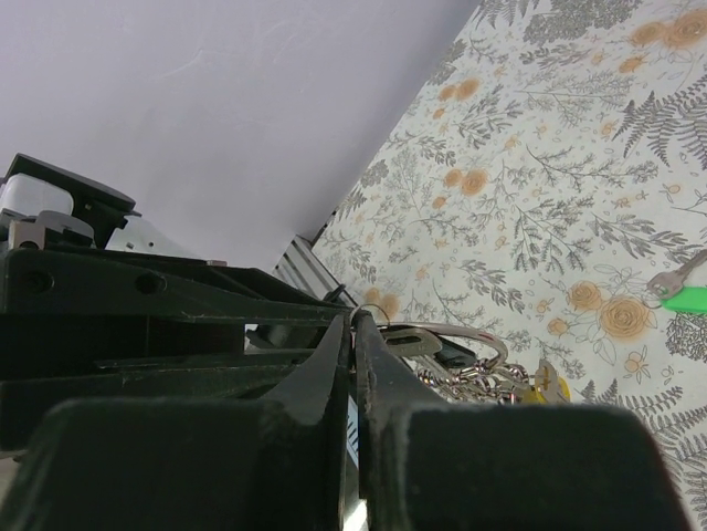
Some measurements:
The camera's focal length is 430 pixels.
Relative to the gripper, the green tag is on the right.
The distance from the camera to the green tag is thirty-four centimetres.
